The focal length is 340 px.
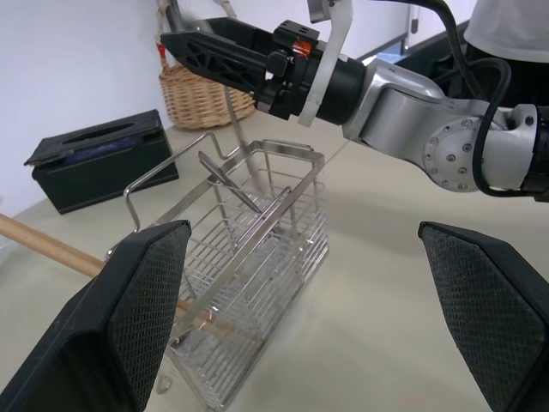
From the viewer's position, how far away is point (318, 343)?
304 millimetres

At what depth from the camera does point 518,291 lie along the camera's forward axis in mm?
63

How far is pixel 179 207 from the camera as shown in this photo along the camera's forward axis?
0.26 m

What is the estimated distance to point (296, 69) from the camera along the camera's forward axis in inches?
8.71

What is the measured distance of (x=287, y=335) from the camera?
316 millimetres

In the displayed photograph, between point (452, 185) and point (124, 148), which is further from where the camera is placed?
point (124, 148)

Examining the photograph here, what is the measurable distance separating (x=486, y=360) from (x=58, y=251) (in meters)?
0.23

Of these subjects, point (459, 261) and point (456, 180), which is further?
point (456, 180)

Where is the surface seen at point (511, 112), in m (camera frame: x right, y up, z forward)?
(0.161, 0.066, 0.230)

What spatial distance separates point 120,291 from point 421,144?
223 mm

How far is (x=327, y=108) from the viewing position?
0.777ft

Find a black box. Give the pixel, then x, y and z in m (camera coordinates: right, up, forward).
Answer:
(93, 167), at (-0.271, 0.063, 0.508)

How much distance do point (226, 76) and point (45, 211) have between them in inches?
18.29

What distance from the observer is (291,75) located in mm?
223

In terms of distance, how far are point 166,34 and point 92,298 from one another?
0.662 feet

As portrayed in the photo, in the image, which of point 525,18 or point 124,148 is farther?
point 525,18

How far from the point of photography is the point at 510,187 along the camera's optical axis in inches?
9.05

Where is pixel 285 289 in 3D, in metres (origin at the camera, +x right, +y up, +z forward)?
(0.010, -0.077, 0.326)
